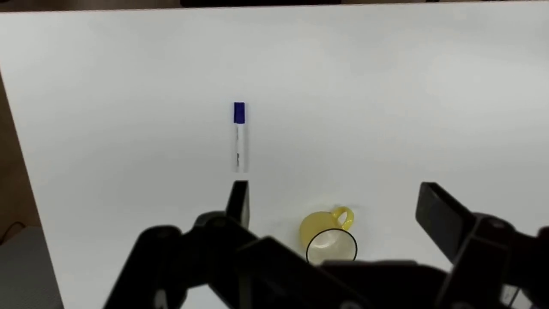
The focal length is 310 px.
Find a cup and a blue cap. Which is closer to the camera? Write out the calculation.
Cup: at (328, 243), depth ≈ 64.0 cm
Blue cap: at (239, 104), depth ≈ 56.0 cm
Depths: 56.0 < 64.0
Answer: blue cap
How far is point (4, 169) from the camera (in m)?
1.277
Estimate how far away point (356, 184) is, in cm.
63.6
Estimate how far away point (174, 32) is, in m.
0.521
